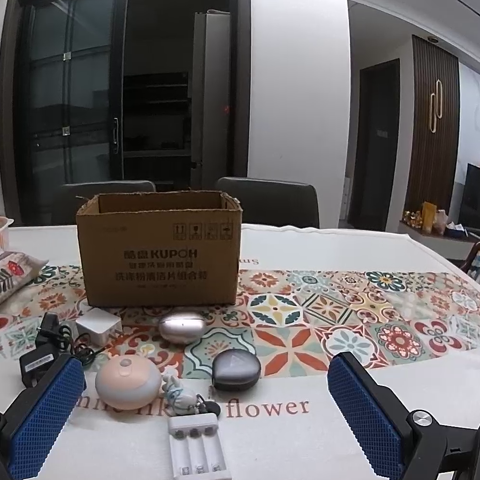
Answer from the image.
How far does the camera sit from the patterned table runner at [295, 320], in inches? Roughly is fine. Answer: 17 in
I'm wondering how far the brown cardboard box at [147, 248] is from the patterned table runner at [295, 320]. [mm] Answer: 236 mm
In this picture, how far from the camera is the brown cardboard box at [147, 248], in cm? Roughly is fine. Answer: 40 cm
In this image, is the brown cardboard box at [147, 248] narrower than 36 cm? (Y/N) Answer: Y
